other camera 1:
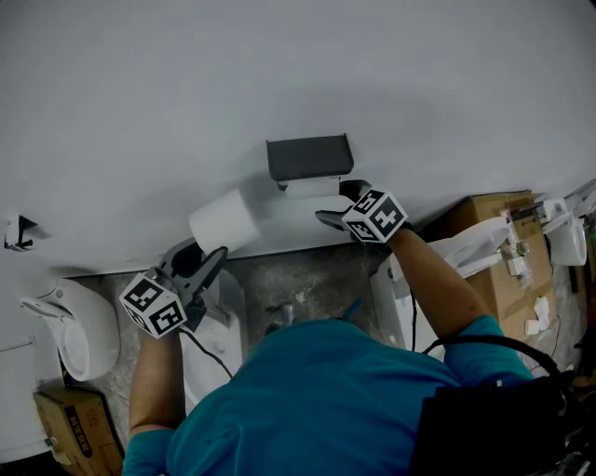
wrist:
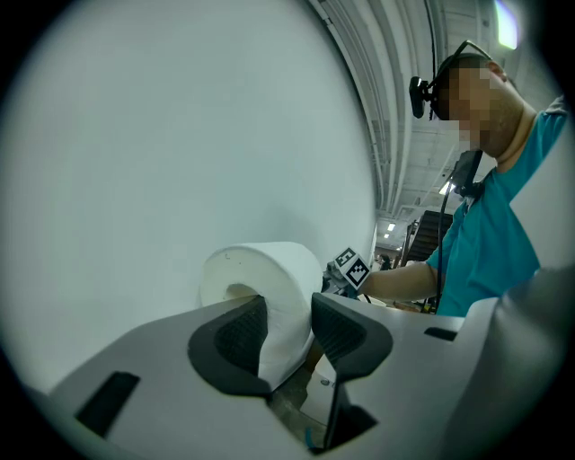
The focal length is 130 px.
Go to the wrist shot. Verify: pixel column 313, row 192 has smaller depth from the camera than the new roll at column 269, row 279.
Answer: nope
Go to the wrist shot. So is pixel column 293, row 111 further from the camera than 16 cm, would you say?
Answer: yep
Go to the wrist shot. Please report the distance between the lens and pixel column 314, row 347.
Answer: approximately 91.9 cm
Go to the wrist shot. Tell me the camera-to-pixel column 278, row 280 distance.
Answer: approximately 10.2 cm
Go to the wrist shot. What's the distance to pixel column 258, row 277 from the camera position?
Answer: approximately 10.5 cm
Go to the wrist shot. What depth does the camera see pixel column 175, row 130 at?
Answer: approximately 15.5 cm
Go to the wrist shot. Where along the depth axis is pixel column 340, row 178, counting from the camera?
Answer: approximately 75.9 cm
